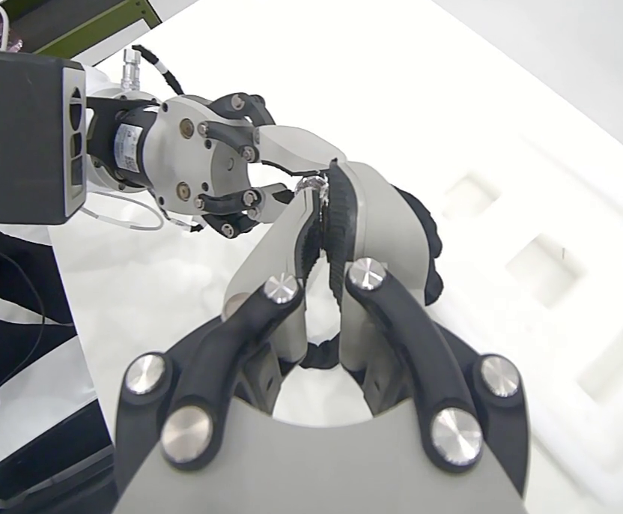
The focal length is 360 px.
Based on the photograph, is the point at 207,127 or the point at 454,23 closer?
the point at 207,127

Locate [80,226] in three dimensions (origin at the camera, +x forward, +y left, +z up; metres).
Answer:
(0.481, 0.303, 0.038)

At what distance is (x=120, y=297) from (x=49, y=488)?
513 mm

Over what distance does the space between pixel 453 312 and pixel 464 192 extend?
0.125 m

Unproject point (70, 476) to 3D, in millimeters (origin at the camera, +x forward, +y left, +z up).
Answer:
(785, 475, -431)

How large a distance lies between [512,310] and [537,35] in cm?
121.8

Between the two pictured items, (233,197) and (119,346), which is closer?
(233,197)

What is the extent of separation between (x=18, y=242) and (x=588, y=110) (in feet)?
5.034

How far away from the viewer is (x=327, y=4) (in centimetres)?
48.3

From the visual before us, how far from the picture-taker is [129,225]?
0.461m

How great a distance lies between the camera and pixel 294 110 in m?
0.444

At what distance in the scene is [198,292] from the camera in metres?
0.419

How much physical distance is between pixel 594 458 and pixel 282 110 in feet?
1.536

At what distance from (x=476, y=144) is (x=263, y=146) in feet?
0.930

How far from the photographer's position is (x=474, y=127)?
15.11 inches

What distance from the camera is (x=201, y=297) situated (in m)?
0.416

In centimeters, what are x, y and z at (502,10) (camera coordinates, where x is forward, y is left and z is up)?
(110.9, -68.2, 87.8)

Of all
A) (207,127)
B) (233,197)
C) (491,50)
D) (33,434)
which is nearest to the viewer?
(207,127)

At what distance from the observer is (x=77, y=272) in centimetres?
46.4

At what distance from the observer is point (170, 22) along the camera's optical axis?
1.792 feet

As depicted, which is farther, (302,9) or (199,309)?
(302,9)

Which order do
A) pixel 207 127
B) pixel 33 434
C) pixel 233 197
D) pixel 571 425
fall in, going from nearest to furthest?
1. pixel 207 127
2. pixel 233 197
3. pixel 571 425
4. pixel 33 434

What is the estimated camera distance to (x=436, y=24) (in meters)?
0.434
